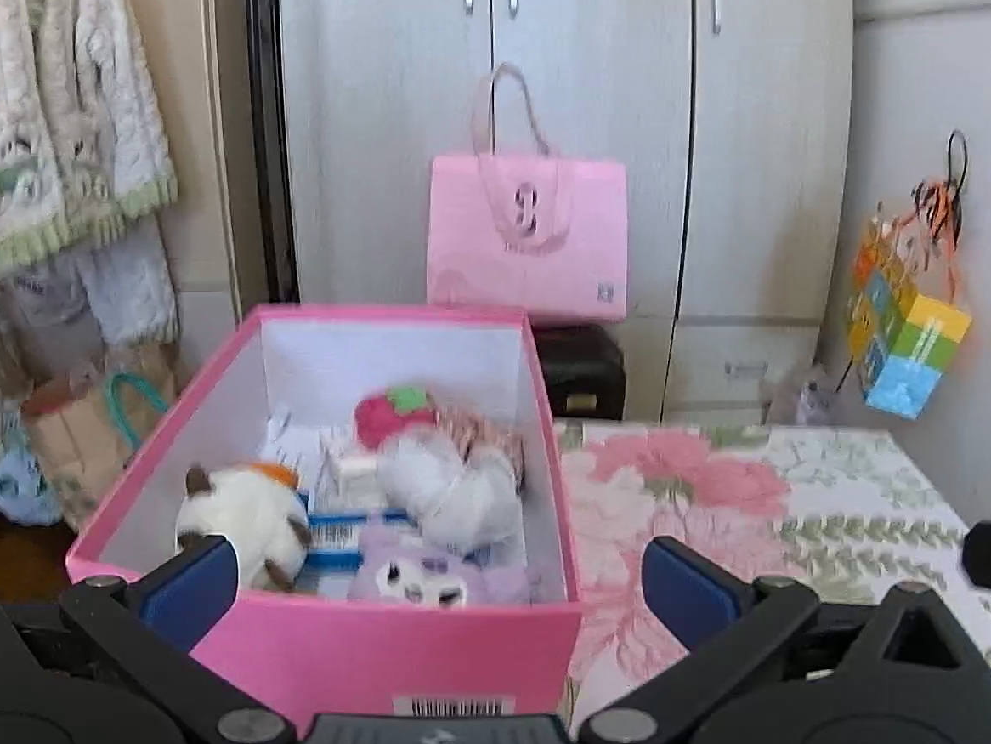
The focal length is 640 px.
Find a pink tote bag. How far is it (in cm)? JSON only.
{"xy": [532, 231], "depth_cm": 94.1}
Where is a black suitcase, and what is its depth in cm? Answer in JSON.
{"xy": [579, 358], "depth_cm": 94.4}
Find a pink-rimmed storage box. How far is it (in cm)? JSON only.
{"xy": [300, 654], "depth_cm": 21.8}
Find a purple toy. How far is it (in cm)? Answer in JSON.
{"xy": [399, 569], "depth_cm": 31.7}
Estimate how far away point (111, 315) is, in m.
1.13
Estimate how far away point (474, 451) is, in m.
0.38
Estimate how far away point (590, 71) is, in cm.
92.3
